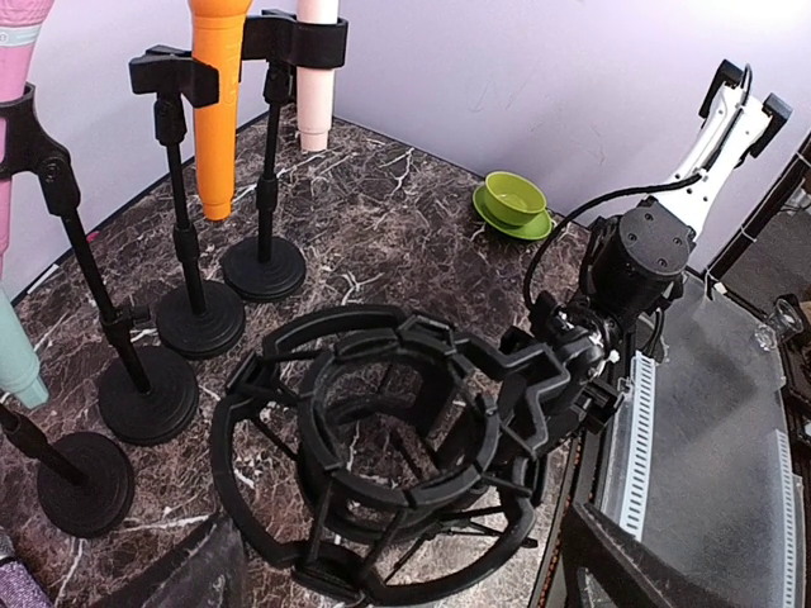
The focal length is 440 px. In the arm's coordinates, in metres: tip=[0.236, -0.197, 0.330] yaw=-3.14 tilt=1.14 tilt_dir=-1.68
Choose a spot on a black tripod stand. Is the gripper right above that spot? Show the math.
Black tripod stand: at (147, 389)
Going straight down, the gripper lands at: (323, 594)
Gap right in the image ≈ -0.197 m
Gap up in the image ≈ 0.171 m
Image right, in the arm's axes = (cos(yaw), sin(yaw)) = (cos(-3.14), sin(-3.14)) = (-1.000, -0.002)
Image up, in the arm's axes = (-sin(yaw), cos(yaw)) = (0.002, -1.000)
Move = gap right × image right + gap up × image up = -0.197 × (-1.000, -0.002) + 0.171 × (0.002, -1.000) = (0.197, -0.171) m
Goal = tip + move = (0.236, -0.197) + (0.197, -0.171) = (0.433, -0.368) m
Length of the move = √(0.197² + (-0.171)²) = 0.261 m
Lined up (within 0.02 m)? 0.261 ≥ 0.02, so no
